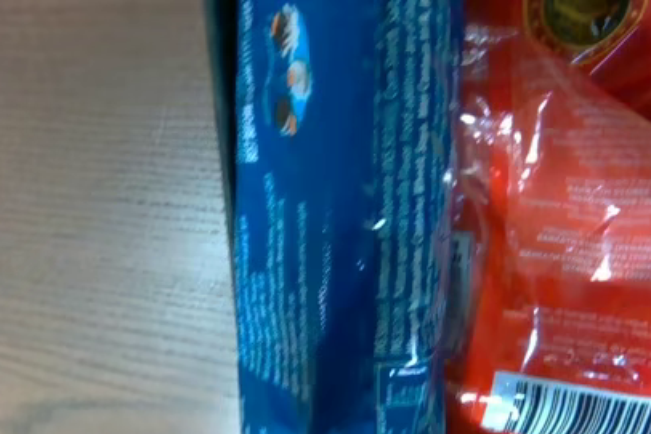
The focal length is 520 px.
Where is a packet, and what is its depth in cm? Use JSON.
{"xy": [347, 63], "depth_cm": 9.6}
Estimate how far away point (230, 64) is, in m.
0.17
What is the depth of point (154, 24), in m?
0.17
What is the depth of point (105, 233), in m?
0.21
